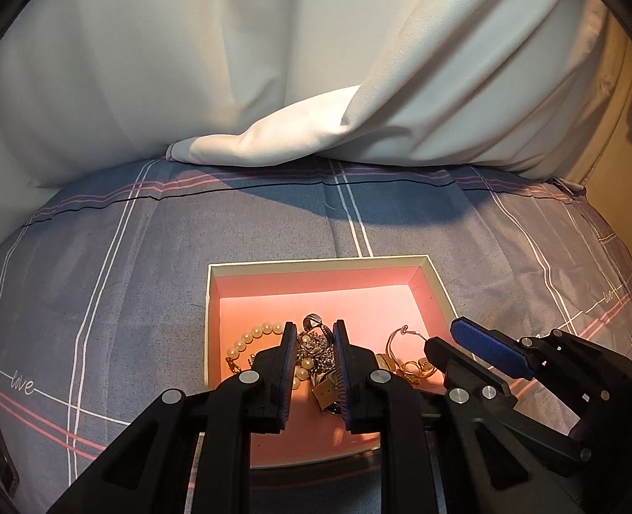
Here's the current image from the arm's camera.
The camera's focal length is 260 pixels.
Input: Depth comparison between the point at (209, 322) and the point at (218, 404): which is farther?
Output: the point at (209, 322)
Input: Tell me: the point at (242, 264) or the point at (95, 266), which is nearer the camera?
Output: the point at (242, 264)
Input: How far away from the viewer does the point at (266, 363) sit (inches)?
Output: 3.6 inches
